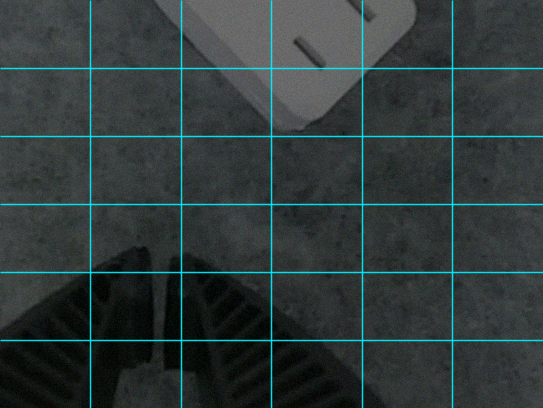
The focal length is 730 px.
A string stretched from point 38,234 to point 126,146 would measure two centimetres.
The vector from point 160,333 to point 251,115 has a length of five centimetres.
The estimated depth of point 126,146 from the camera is fourteen centimetres.
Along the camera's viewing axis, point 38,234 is thirteen centimetres out.
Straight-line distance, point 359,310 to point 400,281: one centimetre.
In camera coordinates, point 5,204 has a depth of thirteen centimetres.
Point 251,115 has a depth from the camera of fourteen centimetres.
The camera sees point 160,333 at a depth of fourteen centimetres.
